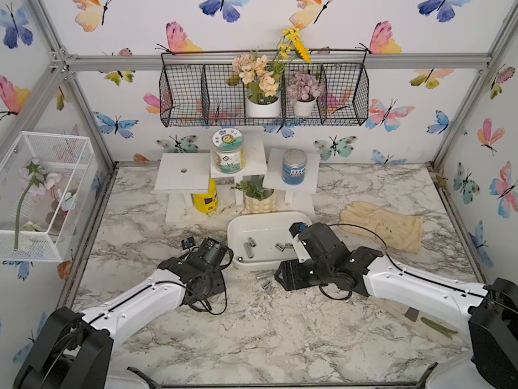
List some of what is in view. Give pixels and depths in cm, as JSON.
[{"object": "long chrome hex socket", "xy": [249, 245], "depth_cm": 100.9}, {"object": "blue can", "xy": [293, 163], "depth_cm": 90.6}, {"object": "white tiered display stand", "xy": [180, 176], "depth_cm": 99.1}, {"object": "green lidded white jar", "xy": [227, 143], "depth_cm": 84.1}, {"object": "small potted green plant", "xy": [257, 199], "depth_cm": 100.3}]
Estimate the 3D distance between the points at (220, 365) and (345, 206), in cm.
60.4
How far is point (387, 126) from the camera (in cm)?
115.6
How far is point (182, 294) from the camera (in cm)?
60.1
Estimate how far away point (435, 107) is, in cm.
109.3
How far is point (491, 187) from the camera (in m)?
0.99
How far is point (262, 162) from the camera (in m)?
0.92
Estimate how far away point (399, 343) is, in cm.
85.0
